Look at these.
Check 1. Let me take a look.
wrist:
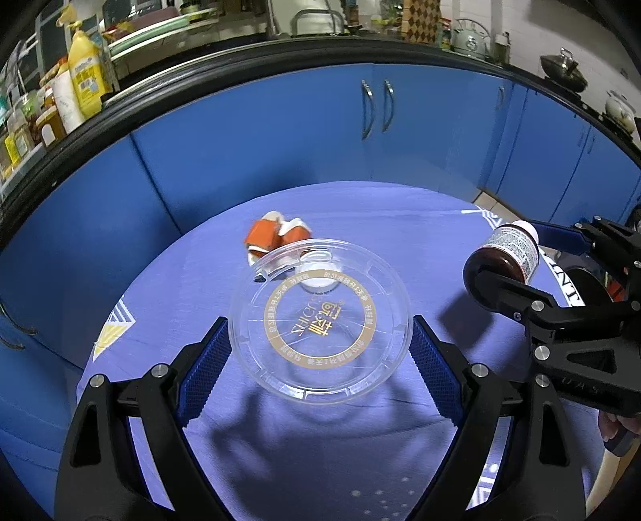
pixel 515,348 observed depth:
0.156 m
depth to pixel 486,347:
0.163 m
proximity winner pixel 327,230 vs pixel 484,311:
Pixel 484,311
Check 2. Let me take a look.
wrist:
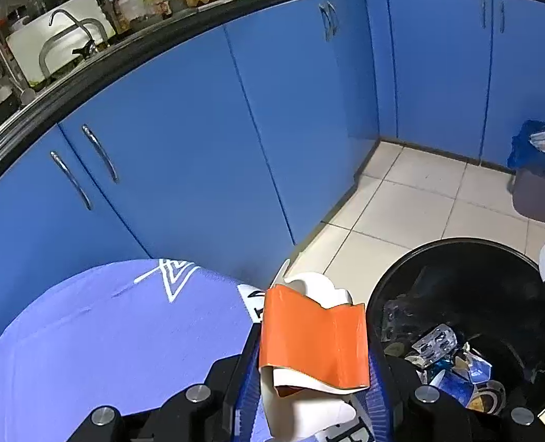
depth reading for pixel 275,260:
0.941 m
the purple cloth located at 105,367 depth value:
0.241 m
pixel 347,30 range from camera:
0.895 m
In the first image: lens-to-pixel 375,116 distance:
0.388 m
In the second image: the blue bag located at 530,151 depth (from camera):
0.761 m
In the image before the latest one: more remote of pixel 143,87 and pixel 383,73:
Pixel 383,73
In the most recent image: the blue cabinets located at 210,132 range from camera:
0.623 m
